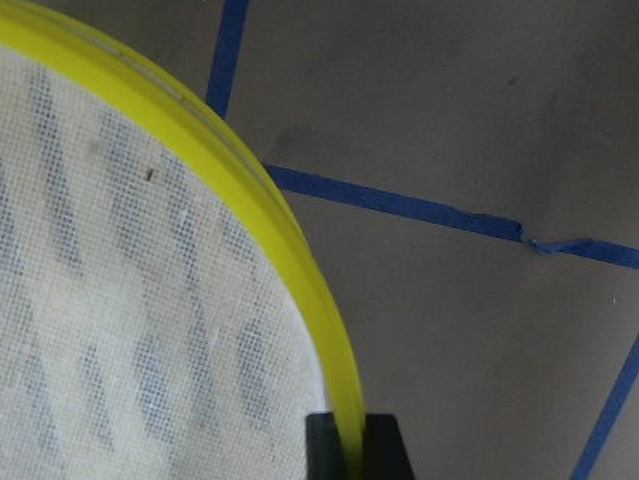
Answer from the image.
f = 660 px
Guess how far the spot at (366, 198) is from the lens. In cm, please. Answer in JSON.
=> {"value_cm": 29.8}
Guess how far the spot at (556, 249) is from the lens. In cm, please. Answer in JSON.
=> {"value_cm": 31.5}
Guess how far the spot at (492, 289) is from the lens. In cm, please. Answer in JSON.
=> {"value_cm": 32.1}
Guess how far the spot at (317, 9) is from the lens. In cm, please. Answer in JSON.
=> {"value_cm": 26.6}
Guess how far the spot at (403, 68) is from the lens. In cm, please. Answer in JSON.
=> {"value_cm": 27.8}
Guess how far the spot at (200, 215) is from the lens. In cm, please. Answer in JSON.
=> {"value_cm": 15.5}
